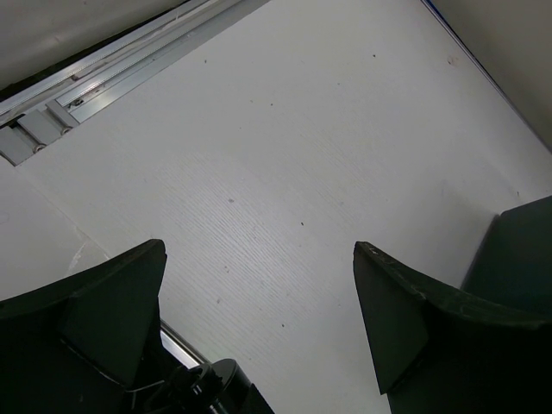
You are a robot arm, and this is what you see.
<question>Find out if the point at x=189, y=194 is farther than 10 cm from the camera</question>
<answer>yes</answer>
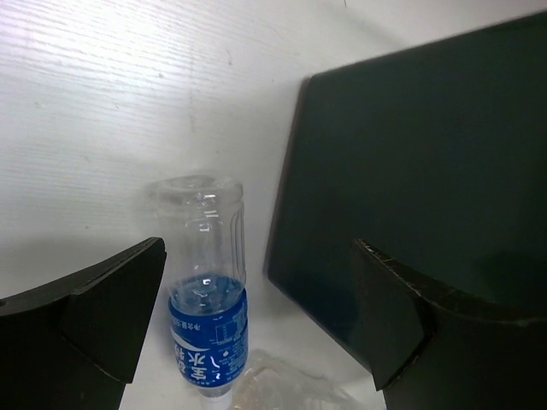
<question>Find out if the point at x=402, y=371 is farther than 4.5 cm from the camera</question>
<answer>yes</answer>
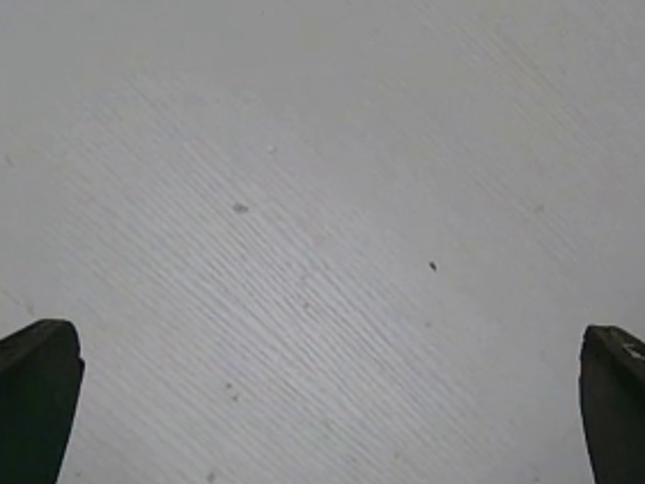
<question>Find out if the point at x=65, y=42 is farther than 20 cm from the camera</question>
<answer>yes</answer>
